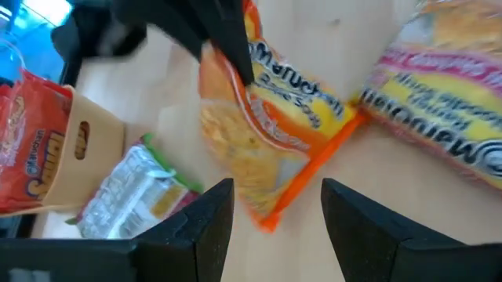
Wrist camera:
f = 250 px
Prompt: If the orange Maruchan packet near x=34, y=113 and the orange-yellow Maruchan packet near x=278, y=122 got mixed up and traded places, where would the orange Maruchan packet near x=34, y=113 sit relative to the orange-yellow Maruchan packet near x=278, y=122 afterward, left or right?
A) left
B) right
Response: B

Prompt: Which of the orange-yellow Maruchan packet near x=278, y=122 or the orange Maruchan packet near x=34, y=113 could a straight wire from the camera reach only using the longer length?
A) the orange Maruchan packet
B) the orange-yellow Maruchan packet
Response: A

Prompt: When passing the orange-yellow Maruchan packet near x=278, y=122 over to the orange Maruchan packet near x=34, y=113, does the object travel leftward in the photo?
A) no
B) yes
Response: B

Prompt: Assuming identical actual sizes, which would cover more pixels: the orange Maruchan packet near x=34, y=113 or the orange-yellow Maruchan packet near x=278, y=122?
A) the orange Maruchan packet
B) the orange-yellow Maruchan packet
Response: B

